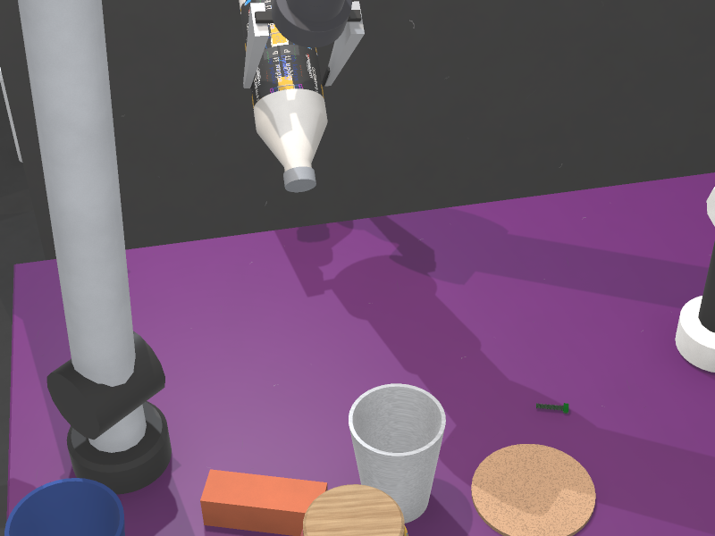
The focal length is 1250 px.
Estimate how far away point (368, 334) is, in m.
1.135
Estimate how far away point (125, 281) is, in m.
0.886
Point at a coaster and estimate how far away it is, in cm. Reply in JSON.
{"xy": [533, 491], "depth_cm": 99.0}
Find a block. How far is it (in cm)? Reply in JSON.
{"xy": [257, 502], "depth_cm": 95.4}
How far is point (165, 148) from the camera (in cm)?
150.7
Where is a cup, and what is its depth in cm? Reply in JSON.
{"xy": [398, 431], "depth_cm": 98.2}
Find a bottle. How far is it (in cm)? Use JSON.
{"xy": [288, 103], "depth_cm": 117.9}
